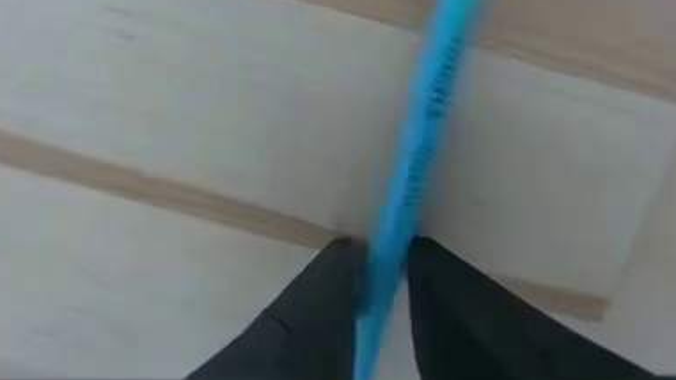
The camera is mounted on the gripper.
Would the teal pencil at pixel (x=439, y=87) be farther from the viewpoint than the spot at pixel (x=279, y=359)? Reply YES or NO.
YES
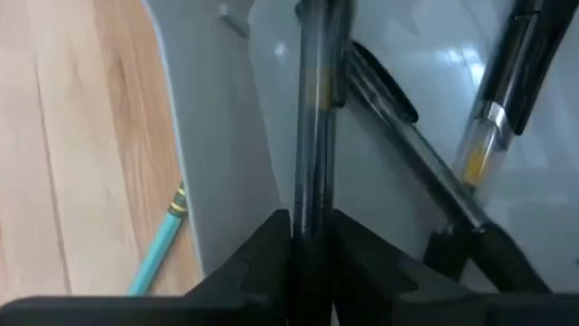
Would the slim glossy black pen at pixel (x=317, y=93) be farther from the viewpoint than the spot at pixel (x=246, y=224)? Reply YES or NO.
NO
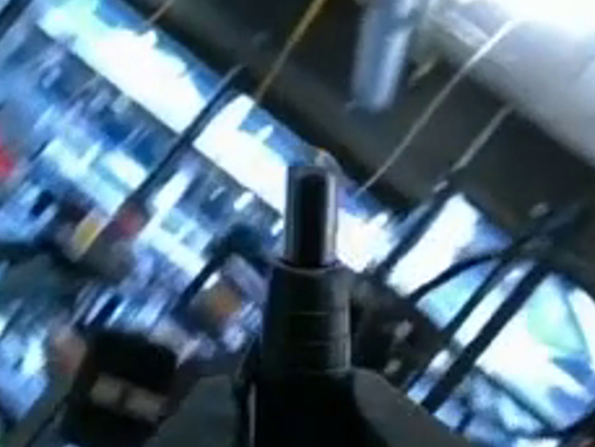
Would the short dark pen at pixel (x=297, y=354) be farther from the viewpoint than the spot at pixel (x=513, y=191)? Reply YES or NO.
NO
